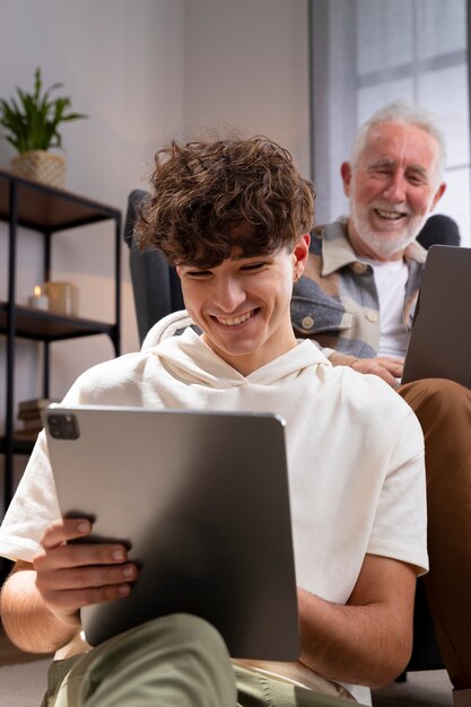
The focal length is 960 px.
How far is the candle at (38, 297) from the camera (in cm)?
335.7
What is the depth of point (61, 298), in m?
3.455
